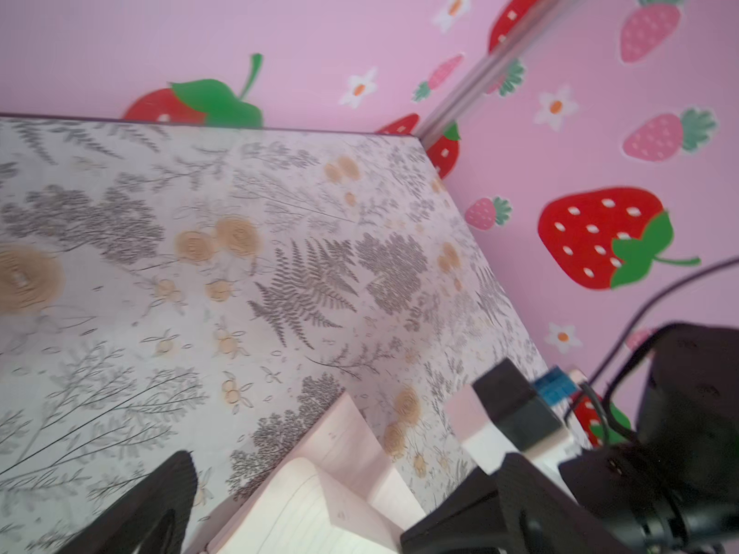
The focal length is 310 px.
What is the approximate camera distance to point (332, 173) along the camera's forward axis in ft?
1.310

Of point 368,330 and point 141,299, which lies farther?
point 368,330

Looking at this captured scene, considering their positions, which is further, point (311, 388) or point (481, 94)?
point (481, 94)

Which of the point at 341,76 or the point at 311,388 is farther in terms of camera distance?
the point at 341,76

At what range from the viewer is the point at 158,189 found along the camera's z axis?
24.5 cm

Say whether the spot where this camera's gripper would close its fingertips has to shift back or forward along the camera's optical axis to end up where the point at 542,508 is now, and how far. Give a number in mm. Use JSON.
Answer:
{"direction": "back", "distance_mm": 25}

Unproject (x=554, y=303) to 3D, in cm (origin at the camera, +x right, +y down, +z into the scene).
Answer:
(35.8, 4.9, 61.9)

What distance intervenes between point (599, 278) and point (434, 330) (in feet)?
1.202

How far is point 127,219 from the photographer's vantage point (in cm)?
22.1

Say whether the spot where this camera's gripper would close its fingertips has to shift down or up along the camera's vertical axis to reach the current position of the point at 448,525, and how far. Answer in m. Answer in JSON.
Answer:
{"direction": "down", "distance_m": 0.096}

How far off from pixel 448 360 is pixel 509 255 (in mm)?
341

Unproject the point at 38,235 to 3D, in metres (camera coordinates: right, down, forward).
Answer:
(-0.207, -0.024, 0.184)

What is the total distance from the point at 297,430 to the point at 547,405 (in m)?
0.175

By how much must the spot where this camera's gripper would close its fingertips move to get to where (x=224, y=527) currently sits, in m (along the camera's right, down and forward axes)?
(-0.086, 0.094, 0.092)

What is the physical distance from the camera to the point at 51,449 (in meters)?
0.152

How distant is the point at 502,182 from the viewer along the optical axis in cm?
62.3

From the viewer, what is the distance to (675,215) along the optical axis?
1.614ft

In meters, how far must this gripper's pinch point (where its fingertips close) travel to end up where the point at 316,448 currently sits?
0.171

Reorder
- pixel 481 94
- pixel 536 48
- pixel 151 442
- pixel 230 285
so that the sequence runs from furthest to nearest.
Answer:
pixel 481 94 > pixel 536 48 > pixel 230 285 > pixel 151 442

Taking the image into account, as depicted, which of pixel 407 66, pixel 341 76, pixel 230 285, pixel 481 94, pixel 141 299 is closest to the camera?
pixel 141 299

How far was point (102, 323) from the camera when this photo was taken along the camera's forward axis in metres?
0.187

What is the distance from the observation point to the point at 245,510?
0.196 metres

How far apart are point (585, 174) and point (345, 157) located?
41.2 cm

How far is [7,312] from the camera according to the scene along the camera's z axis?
0.532 feet

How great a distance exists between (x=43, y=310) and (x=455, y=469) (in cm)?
37.0

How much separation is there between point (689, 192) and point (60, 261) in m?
0.729

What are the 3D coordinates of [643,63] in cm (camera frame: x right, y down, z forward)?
(39.3, -28.8, 47.6)
